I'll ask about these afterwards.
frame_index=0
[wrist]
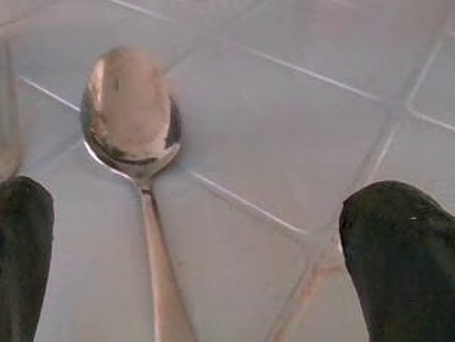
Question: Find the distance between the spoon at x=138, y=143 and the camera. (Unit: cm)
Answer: about 21.4cm

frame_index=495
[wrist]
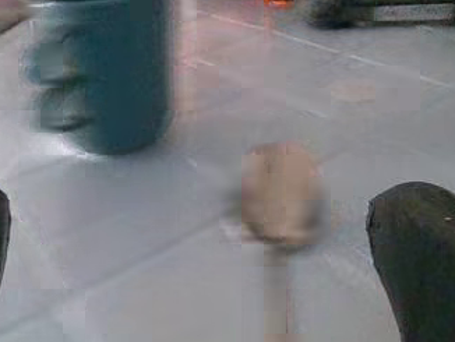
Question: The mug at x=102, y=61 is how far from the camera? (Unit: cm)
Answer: about 28.3cm

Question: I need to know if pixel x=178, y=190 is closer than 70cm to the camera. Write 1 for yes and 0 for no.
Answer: 1

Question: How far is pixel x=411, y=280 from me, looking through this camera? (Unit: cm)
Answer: about 9.3cm

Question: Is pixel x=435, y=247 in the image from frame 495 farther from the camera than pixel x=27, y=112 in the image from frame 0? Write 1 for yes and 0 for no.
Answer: 0

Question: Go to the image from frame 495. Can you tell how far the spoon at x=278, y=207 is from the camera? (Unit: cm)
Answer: about 25.4cm

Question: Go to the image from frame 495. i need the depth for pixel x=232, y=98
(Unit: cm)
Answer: about 40.2cm

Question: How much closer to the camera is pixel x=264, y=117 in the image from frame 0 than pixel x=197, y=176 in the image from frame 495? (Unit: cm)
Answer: 4.6cm

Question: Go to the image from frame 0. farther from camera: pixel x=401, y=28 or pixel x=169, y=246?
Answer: pixel x=401, y=28

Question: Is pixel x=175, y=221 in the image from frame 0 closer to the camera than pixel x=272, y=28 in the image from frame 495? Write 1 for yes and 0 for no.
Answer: 1

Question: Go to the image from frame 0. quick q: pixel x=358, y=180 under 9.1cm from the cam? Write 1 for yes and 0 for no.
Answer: 0

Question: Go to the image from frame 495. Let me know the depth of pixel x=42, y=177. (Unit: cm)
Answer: about 29.8cm

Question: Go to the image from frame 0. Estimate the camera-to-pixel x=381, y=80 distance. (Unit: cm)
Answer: about 29.1cm

